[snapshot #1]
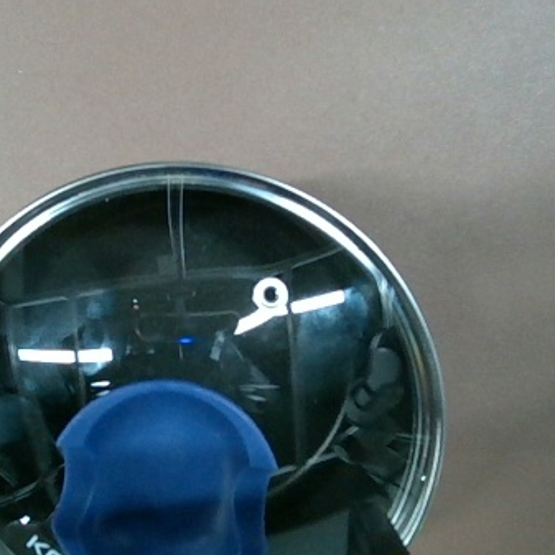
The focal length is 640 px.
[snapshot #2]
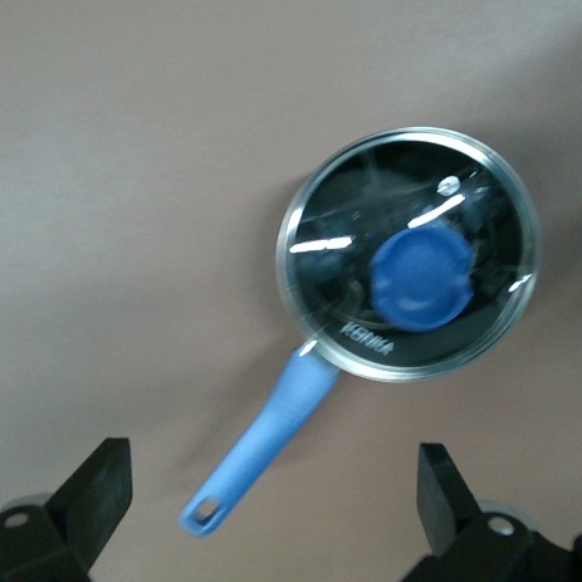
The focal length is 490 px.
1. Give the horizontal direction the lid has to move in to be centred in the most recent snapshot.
left
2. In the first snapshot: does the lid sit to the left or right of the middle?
left
